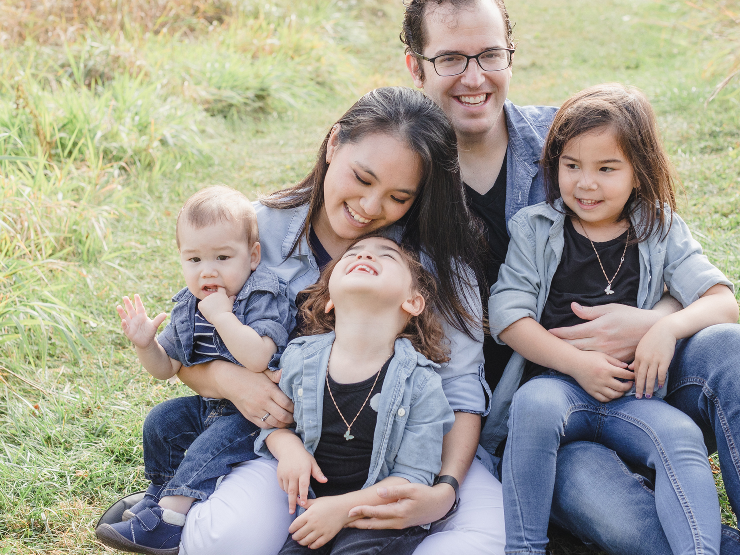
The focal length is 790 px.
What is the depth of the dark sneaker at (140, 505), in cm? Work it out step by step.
Edge pixels: (160, 485), (125, 520)
Real size across the line of sight ≈ 14.4 cm
Size in pixels = √((160 - 125)² + (520 - 485)²) = 49 px
Depth = focal length · real size / size in pixels = 790 · 14.4 / 49 = 232.2 cm
